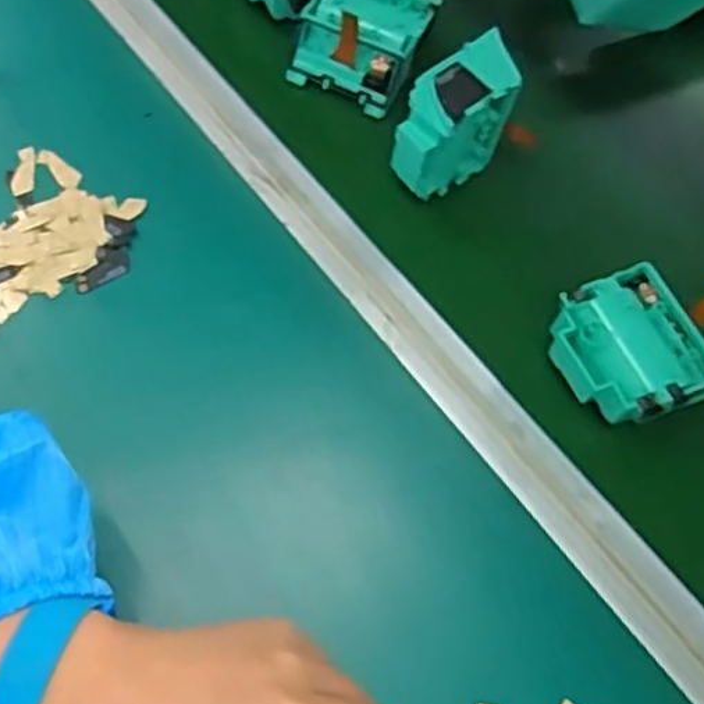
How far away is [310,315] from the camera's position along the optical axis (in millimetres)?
488

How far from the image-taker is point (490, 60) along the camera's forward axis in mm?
498

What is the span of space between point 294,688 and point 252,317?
9.75 inches

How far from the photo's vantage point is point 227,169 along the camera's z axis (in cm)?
52.3

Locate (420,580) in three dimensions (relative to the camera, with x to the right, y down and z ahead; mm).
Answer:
(32, 120, 439)

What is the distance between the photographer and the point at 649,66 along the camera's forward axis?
608 millimetres

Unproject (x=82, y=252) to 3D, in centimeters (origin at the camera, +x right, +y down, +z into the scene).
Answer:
(-16.6, -6.0, 48.8)

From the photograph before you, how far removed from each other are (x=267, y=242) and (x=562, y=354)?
176 millimetres

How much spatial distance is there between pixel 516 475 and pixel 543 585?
2.29 inches

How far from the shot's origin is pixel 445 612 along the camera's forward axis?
0.43 meters

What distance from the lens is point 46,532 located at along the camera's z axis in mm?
323

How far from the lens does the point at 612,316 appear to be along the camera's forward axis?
1.543ft

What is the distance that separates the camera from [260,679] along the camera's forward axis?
0.28 m

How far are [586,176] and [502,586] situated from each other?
0.27m

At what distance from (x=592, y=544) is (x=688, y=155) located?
0.27 m

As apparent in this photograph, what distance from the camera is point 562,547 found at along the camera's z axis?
0.45m

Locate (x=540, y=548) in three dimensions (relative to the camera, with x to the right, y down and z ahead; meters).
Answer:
(0.093, 0.103, 0.450)

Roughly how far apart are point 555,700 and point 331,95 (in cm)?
38.7
